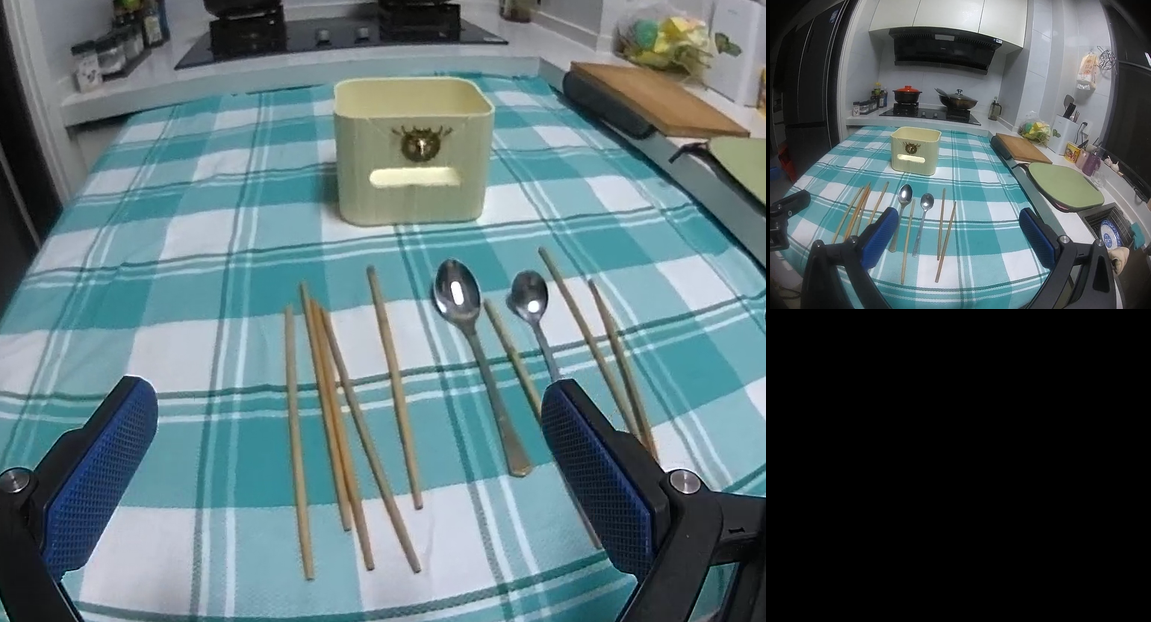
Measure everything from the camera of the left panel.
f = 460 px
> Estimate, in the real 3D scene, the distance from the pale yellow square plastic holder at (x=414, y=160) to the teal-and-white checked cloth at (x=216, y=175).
28.6 cm.
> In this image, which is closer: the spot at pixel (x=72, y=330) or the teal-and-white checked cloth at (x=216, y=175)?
The spot at pixel (x=72, y=330).
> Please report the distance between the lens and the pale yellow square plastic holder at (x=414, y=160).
42.9 cm.
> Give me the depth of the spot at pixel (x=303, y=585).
23.0 cm.
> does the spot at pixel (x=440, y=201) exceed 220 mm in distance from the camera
Yes.
